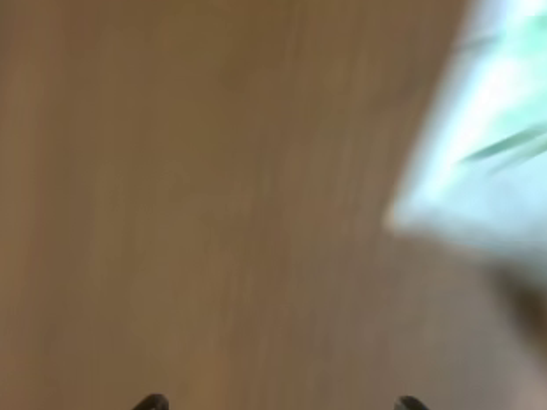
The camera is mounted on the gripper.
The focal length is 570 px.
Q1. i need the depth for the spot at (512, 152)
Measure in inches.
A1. about 6.0 in

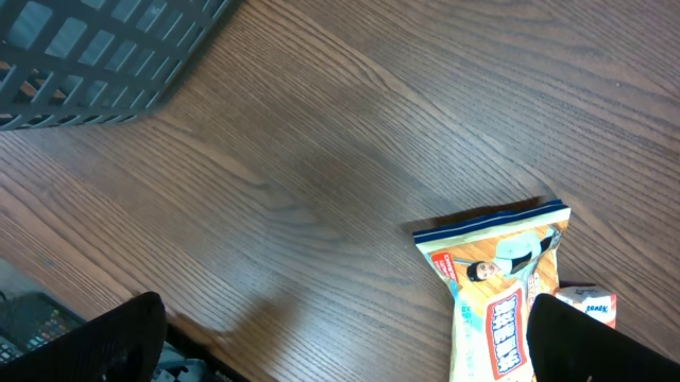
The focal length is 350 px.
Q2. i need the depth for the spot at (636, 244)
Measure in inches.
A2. about 13.0 in

